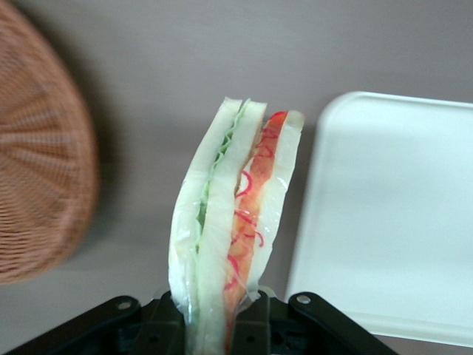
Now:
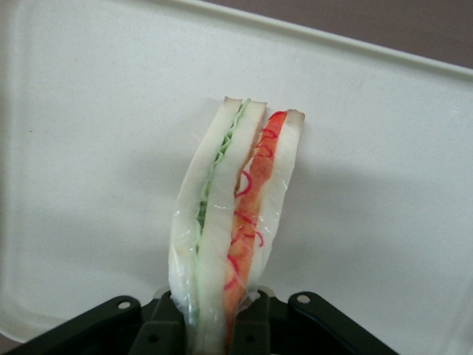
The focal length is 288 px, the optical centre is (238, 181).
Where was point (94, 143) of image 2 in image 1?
[371, 195]
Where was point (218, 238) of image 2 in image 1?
moved
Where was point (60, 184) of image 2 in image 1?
[343, 223]
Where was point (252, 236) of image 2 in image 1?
moved
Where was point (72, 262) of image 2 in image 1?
[343, 271]
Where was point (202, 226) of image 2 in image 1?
moved
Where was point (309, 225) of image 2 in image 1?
out of view
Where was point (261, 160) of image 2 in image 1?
moved
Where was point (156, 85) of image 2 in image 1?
[420, 154]
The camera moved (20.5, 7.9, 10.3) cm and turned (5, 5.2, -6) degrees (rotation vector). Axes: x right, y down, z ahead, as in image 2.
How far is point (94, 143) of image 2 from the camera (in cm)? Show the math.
Same point in image 1: (371, 195)
Lens distortion: small
Corrected for the turn = (371, 195) rotated by (-5, -5.2, 6) degrees = (338, 232)
Shift in x = 338 − 94 = 244 px
Pixels from centre = 338 − 238 = 100 px
Depth = (focal length × move right − pixels from centre × move ahead) / shift = (288 × 20.5 − 100 × 10.3) / 244 = (5904 − 1030) / 244 = 4874 / 244 = 20.0 cm
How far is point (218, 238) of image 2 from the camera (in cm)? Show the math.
Same point in image 1: it moved, so can't triangulate
Estimated depth ≈ 10.9 cm
